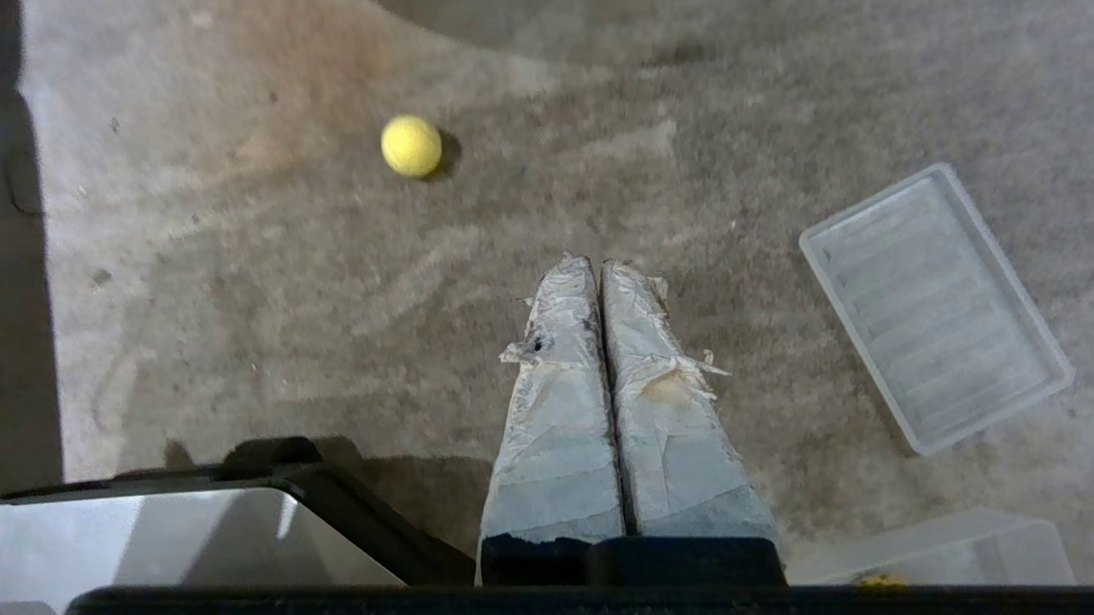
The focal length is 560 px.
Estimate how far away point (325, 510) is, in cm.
39.7
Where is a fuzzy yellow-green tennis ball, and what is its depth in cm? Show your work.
Location: (412, 137)
Endpoints: (411, 115), (411, 176)
Size in the image = 176 − 115 = 61 px
Real size ≈ 6.5 cm
Distance from the camera = focal length × real size / size in the image = 560 × 6.5 / 61 = 59.7 cm
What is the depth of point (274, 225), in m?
0.66
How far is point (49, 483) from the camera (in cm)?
66.9
